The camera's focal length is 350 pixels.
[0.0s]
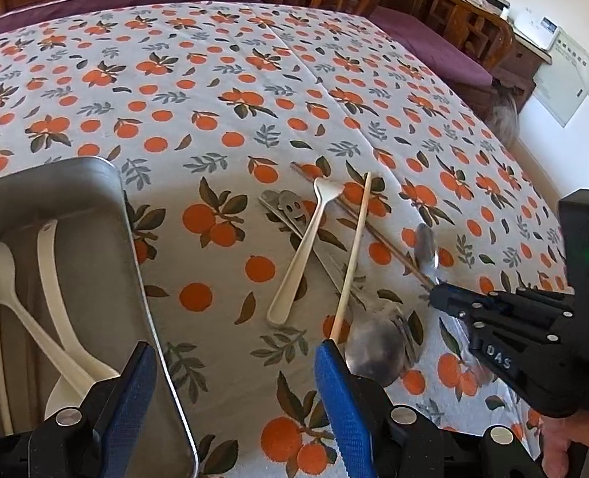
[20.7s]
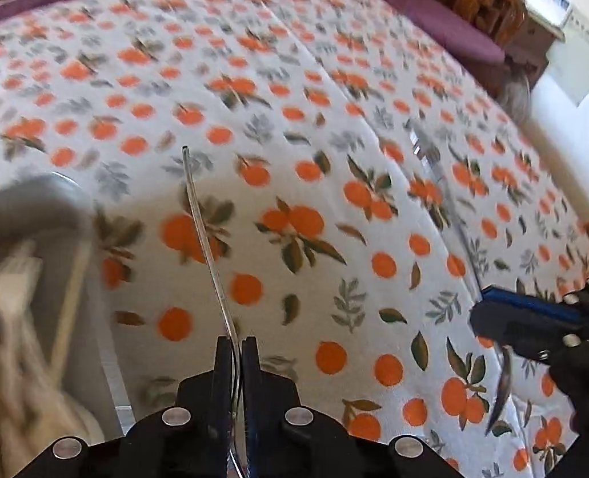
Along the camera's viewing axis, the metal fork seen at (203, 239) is 222 mm out.
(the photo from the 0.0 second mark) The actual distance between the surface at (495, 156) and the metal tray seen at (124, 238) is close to 499 mm.
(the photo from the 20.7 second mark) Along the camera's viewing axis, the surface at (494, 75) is 1009 mm out.
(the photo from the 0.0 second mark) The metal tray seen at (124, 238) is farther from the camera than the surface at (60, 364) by 69 mm.
